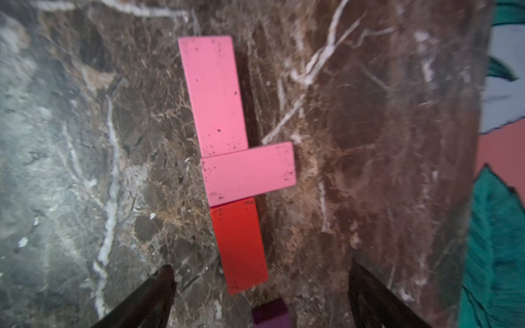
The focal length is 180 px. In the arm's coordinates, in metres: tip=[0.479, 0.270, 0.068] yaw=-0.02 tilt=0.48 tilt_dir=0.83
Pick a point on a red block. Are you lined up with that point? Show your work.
Red block: pixel (239, 243)
Where the gripper would land: (245, 241)
Gap right in the picture ≈ -0.004 m
Gap up in the picture ≈ -0.001 m
Picture right, in the arm's axes = (cos(yaw), sin(yaw)) = (cos(-0.02), sin(-0.02)) = (1.000, -0.020)
Picture up, in the arm's axes = (-sin(yaw), cos(yaw)) = (0.020, 1.000)
Move = gap right × picture right + gap up × picture up = -0.004 × (1.000, -0.020) + (-0.001) × (0.020, 1.000) = (-0.004, -0.001) m
New position = tip + move = (0.479, 0.270) + (-0.004, -0.001) = (0.475, 0.269) m
Distance to move = √((-0.004)² + (-0.001)²) = 0.004 m
Lined up (within 0.02 m)? 0.004 < 0.02, so yes
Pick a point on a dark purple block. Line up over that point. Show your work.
Dark purple block: pixel (271, 315)
Where the gripper would land: (245, 241)
Gap right in the picture ≈ 0.022 m
Gap up in the picture ≈ -0.063 m
Picture right, in the arm's axes = (cos(yaw), sin(yaw)) = (cos(-0.02), sin(-0.02)) = (1.000, -0.020)
Picture up, in the arm's axes = (-sin(yaw), cos(yaw)) = (0.020, 1.000)
Move = gap right × picture right + gap up × picture up = 0.022 × (1.000, -0.020) + (-0.063) × (0.020, 1.000) = (0.021, -0.063) m
New position = tip + move = (0.479, 0.270) + (0.021, -0.063) = (0.500, 0.207) m
Distance to move = √(0.021² + (-0.063)²) = 0.066 m
Lined up before the move (within 0.02 m)? 0.066 ≥ 0.02, so no
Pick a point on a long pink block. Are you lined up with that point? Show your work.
Long pink block: pixel (213, 96)
Where the gripper would land: (245, 241)
Gap right in the picture ≈ -0.020 m
Gap up in the picture ≈ 0.087 m
Picture right, in the arm's axes = (cos(yaw), sin(yaw)) = (cos(-0.02), sin(-0.02)) = (1.000, -0.020)
Picture up, in the arm's axes = (-sin(yaw), cos(yaw)) = (0.020, 1.000)
Move = gap right × picture right + gap up × picture up = -0.020 × (1.000, -0.020) + 0.087 × (0.020, 1.000) = (-0.018, 0.087) m
New position = tip + move = (0.479, 0.270) + (-0.018, 0.087) = (0.461, 0.357) m
Distance to move = √((-0.018)² + 0.087²) = 0.089 m
Lined up (within 0.02 m)? 0.089 ≥ 0.02, so no
